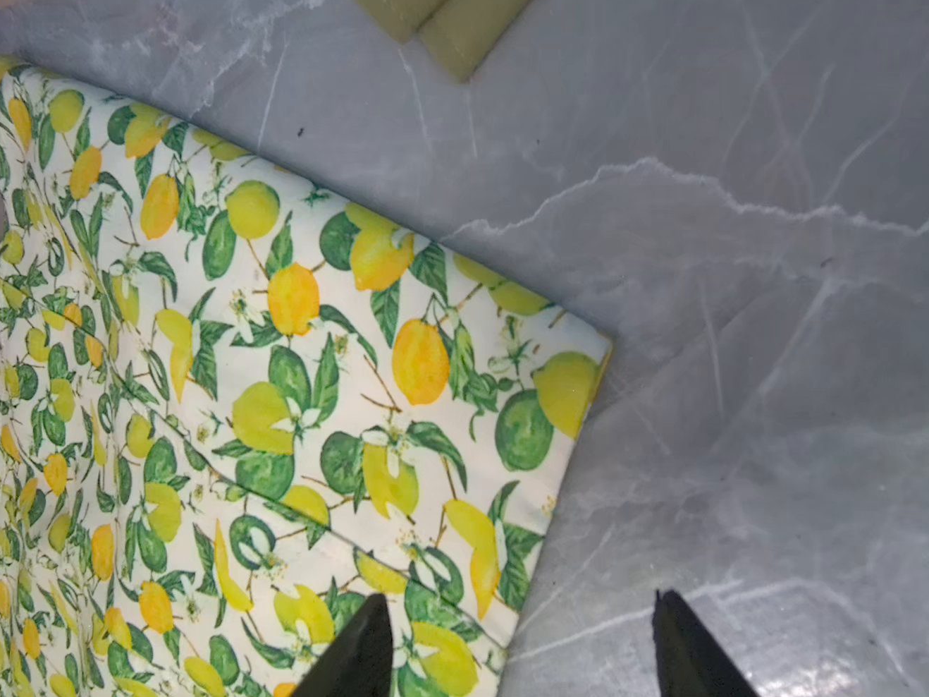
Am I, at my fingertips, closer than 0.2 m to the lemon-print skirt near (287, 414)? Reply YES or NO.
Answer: YES.
